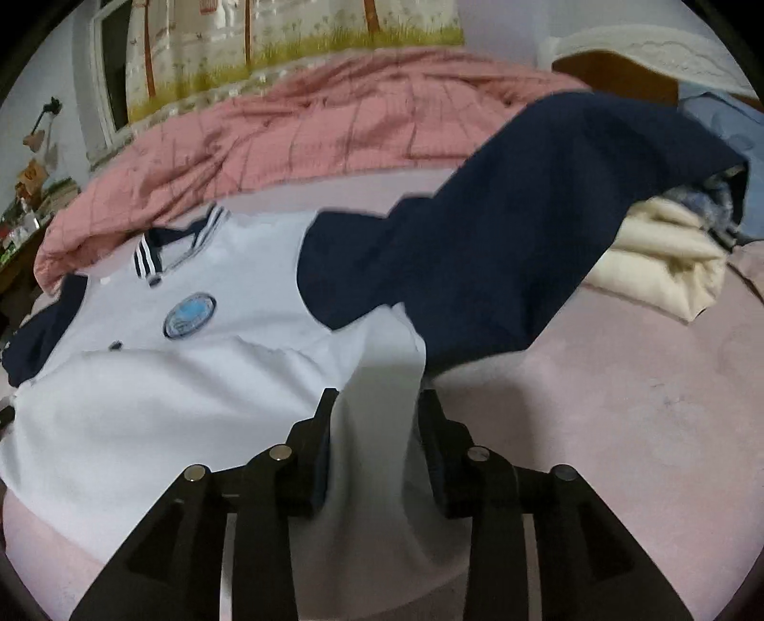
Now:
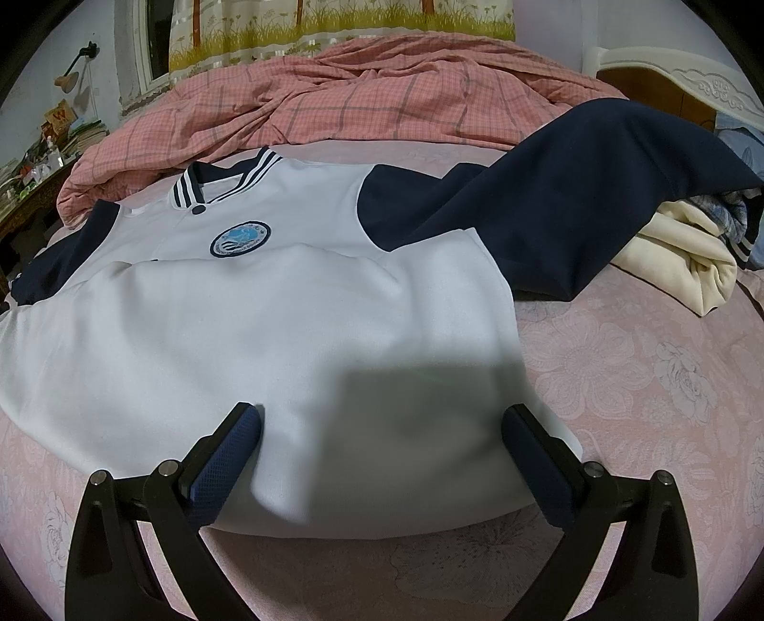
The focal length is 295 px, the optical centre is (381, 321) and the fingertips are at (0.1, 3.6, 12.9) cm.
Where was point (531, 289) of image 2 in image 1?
[479, 344]
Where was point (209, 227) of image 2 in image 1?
[164, 301]
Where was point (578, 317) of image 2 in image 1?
[537, 367]
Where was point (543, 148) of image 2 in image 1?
[492, 164]
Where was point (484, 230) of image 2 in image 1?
[427, 276]
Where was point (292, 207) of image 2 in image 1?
[238, 272]
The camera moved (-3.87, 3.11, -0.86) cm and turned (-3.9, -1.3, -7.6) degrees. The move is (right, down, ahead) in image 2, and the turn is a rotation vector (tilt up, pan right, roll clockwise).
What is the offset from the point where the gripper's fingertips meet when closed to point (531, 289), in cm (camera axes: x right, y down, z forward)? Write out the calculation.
Match in image 1: (479, 344)
Lens distortion: too large to triangulate
Depth ~ 16.8 cm
Right of the camera ~ 9.5 cm
Down from the camera ~ -2.1 cm
From the fingertips = (right, down, depth) - fingertips = (9.5, -2.1, 16.8) - (0.1, 3.6, 12.9) = (9.4, -5.7, 3.9) cm
Between the fingers? no
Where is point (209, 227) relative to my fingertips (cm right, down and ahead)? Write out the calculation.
Match in image 1: (164, 301)
Lens distortion: too large to triangulate
Depth ~ 26.0 cm
Right of the camera ~ -18.1 cm
Down from the camera ~ -9.9 cm
From the fingertips = (right, down, depth) - fingertips = (-18.1, -9.9, 26.0) - (0.1, 3.6, 12.9) = (-18.2, -13.5, 13.1) cm
Between the fingers? no
